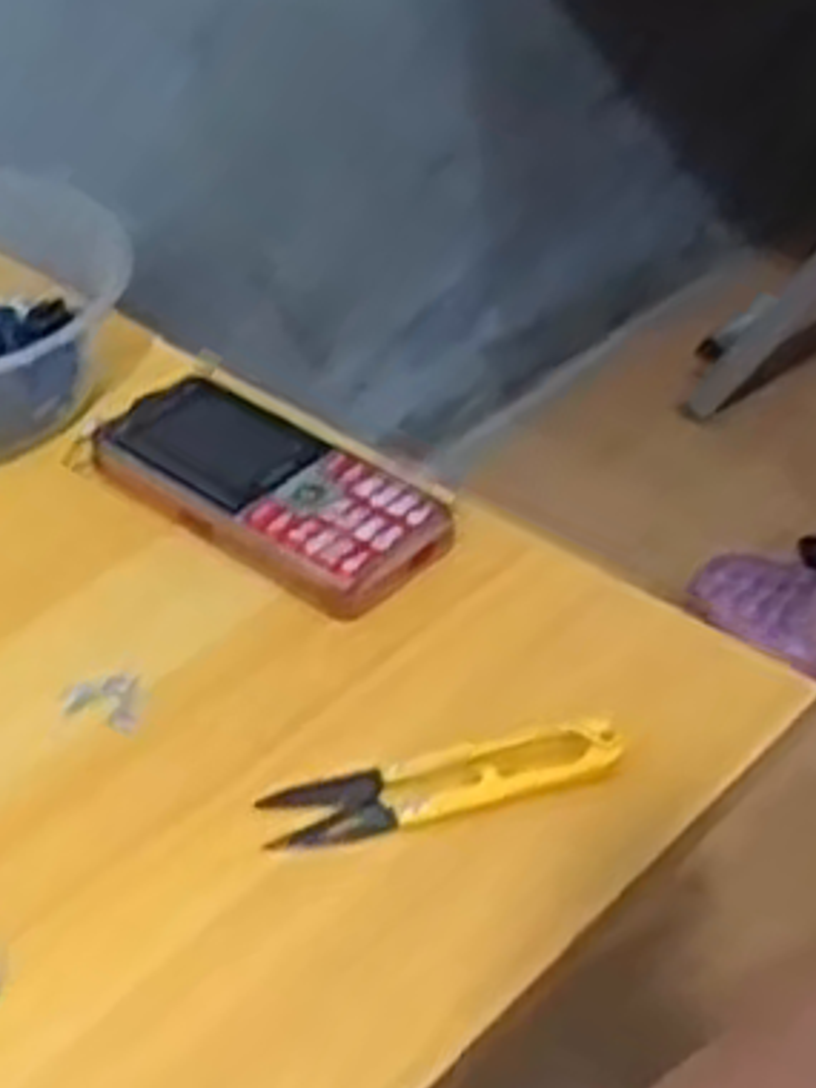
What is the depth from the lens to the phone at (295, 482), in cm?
64.3
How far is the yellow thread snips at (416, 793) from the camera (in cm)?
53.9
